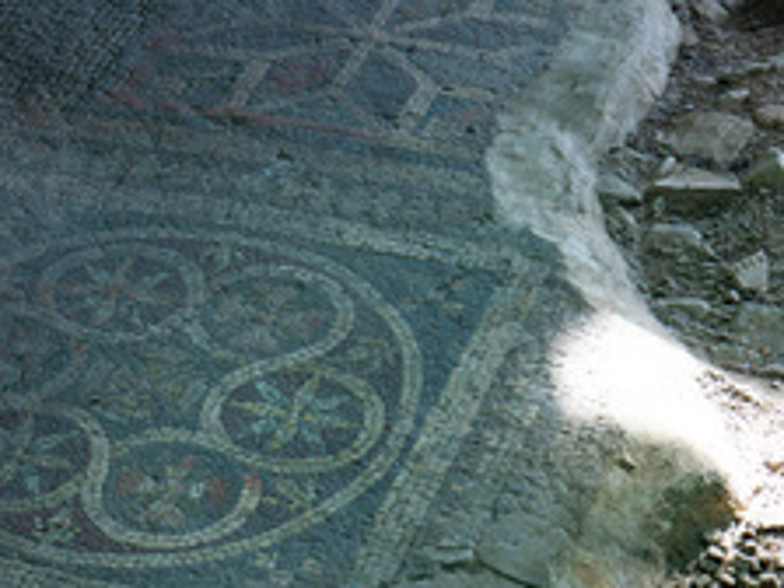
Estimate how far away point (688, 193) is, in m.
3.42
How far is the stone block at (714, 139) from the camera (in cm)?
355.9
